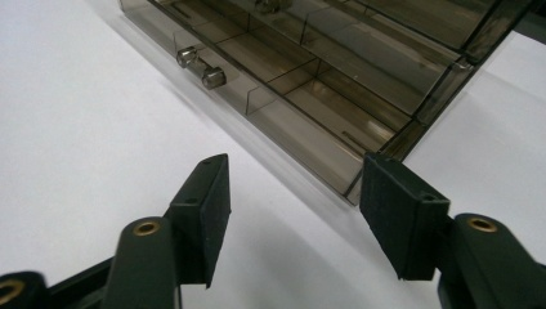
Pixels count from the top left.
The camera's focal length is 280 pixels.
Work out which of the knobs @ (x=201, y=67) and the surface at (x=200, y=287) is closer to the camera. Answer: The surface at (x=200, y=287)
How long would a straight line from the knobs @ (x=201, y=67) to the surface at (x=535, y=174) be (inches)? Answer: 8.6 inches
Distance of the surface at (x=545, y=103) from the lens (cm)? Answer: 23.0 centimeters
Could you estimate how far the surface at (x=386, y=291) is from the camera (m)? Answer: 0.118 meters
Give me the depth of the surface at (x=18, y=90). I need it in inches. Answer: 6.2 inches
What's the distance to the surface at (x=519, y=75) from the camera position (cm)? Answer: 25.6 centimeters
